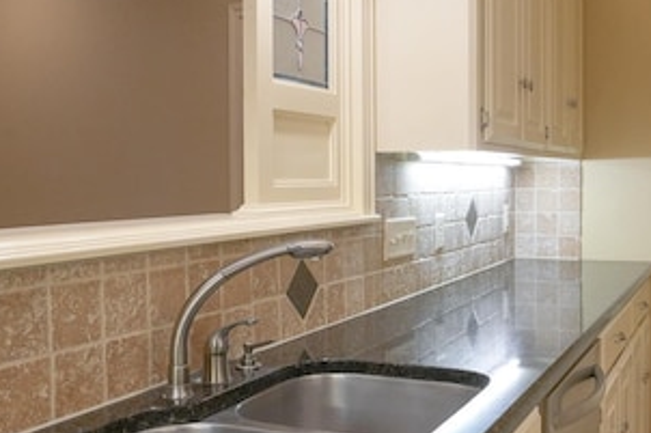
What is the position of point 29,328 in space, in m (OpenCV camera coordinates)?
(-0.42, 0.16, 1.14)

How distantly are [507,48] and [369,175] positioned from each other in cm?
57

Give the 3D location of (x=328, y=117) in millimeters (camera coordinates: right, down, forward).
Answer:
(16, -260, 1921)

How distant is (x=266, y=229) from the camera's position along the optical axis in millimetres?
1593

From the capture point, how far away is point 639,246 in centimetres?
300

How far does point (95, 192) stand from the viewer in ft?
13.3

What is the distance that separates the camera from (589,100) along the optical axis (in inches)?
121

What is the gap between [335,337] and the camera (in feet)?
5.83

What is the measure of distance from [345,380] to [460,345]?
296 millimetres

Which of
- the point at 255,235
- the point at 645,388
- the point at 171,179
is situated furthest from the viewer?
the point at 171,179

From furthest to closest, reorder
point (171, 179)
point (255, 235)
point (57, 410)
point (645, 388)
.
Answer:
point (171, 179) → point (645, 388) → point (255, 235) → point (57, 410)

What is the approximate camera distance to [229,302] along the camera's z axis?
4.98 feet

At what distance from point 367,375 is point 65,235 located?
65 cm

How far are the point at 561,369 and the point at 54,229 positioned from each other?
3.30 feet

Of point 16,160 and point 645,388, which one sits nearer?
point 645,388

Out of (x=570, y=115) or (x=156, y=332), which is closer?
(x=156, y=332)

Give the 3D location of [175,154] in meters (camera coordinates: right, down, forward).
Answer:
(-0.73, -0.32, 3.82)

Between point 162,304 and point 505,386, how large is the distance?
24.9 inches

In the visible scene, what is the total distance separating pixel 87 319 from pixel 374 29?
118cm

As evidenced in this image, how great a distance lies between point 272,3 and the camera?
67.8 inches

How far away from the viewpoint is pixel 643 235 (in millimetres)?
2992

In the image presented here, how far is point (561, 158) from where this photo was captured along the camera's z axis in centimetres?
277

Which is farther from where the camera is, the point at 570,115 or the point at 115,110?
the point at 115,110
